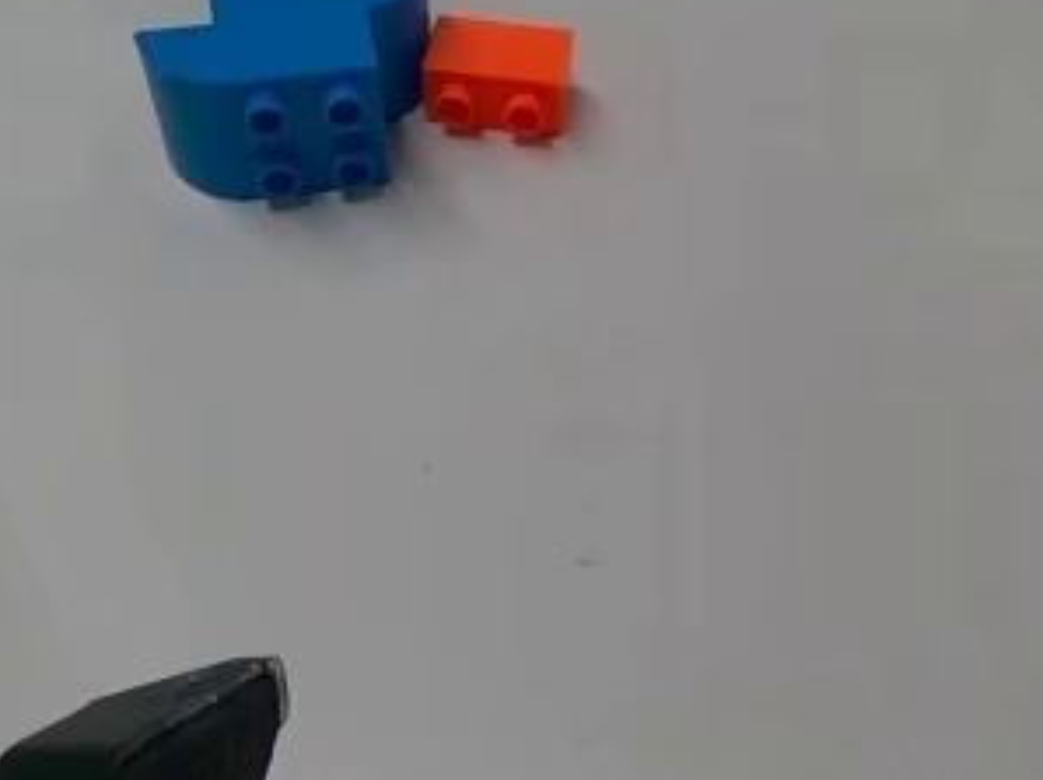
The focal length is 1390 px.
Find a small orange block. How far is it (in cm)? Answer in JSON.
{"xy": [491, 71], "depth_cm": 29.2}
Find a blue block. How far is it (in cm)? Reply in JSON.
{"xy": [281, 96], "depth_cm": 26.8}
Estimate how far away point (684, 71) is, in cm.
31.9
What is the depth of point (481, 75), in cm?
29.2
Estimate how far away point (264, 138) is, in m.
0.27
